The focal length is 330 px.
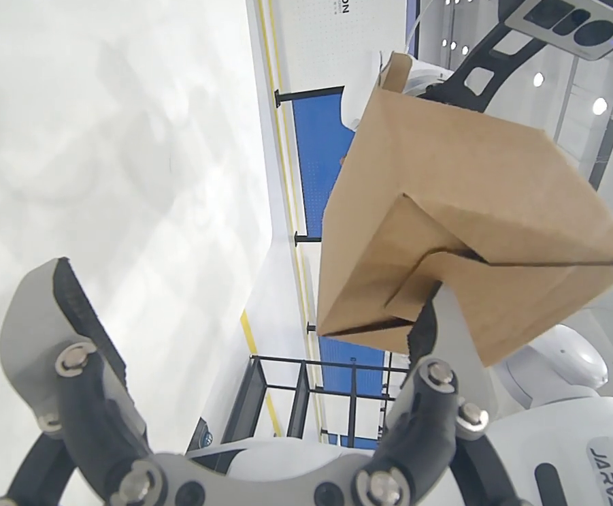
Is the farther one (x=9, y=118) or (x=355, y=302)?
(x=9, y=118)

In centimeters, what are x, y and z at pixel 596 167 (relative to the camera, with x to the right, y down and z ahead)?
(365.7, -107.3, 438.9)

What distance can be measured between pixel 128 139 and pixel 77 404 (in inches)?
10.13

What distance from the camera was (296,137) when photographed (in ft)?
10.120

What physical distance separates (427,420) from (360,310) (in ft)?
0.207

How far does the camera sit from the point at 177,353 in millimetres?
343

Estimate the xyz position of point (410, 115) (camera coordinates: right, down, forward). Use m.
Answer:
(0.039, -0.052, 0.130)

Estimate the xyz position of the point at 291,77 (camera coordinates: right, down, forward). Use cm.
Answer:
(-12.6, -146.7, 278.1)

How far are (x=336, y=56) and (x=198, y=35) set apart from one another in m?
2.629

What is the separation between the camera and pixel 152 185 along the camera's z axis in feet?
0.958

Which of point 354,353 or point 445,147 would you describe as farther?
point 354,353

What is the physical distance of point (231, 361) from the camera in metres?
2.014

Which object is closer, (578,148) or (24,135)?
(24,135)

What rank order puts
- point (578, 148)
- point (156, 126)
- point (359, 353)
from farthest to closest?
point (578, 148) → point (359, 353) → point (156, 126)

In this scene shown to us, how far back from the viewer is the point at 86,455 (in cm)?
5.4

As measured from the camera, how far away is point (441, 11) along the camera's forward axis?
17.158 feet

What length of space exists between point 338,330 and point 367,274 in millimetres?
39

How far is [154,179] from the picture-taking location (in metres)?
0.294

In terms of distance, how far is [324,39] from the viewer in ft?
8.466

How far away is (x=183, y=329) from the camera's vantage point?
358 millimetres

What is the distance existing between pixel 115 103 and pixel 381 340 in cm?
25.9

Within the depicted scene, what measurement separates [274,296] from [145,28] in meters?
2.735

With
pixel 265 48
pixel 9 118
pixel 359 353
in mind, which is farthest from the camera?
pixel 359 353
